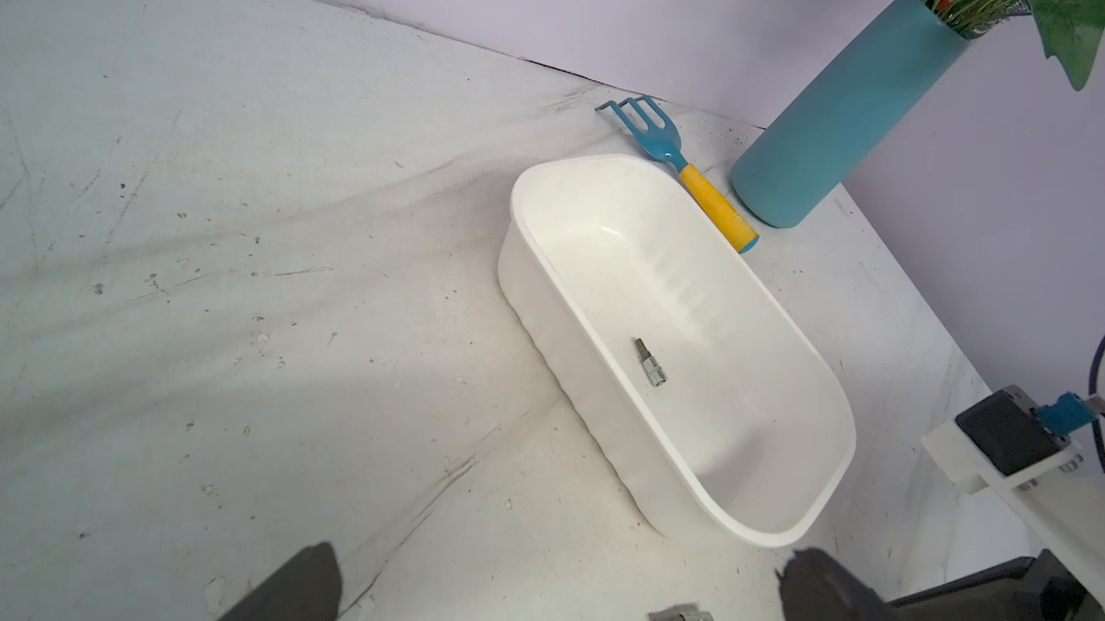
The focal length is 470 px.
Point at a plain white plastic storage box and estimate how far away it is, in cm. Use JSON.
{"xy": [727, 447], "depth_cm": 32.5}
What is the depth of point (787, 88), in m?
0.640
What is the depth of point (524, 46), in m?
0.478
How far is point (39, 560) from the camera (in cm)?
16.3
